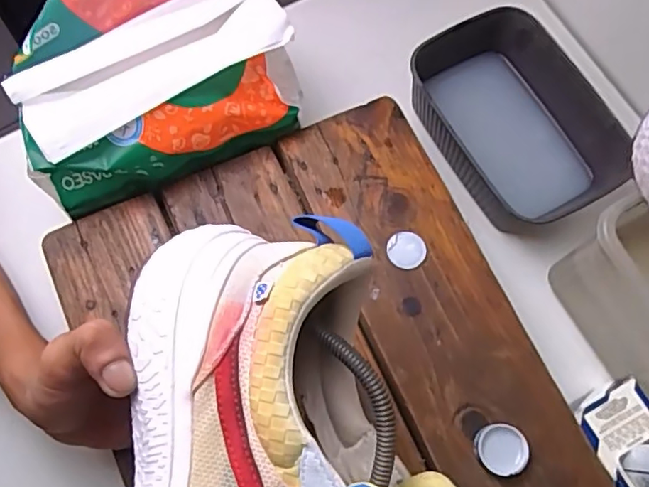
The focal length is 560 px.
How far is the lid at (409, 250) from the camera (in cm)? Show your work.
Edge pixels: (385, 250), (427, 250)
Real span ≈ 2.9 cm
Span in pixels = 427 − 385 = 42 px
Depth = focal length × real span ÷ span in pixels = 560 × 2.9 ÷ 42 = 38.7 cm
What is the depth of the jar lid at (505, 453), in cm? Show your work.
Edge pixels: (474, 449), (529, 449)
Real span ≈ 3.5 cm
Span in pixels = 529 − 474 = 55 px
Depth = focal length × real span ÷ span in pixels = 560 × 3.5 ÷ 55 = 35.6 cm
